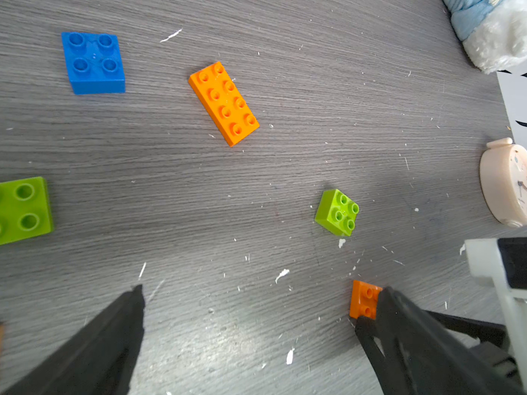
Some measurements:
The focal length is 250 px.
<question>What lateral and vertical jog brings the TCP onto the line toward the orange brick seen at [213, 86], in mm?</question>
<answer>Left 36 mm, then up 47 mm.</answer>
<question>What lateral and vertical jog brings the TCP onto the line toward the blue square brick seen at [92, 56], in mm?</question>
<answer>Left 107 mm, then up 72 mm.</answer>
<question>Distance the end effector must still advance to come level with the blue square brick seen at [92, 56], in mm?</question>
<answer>Approximately 115 mm.</answer>
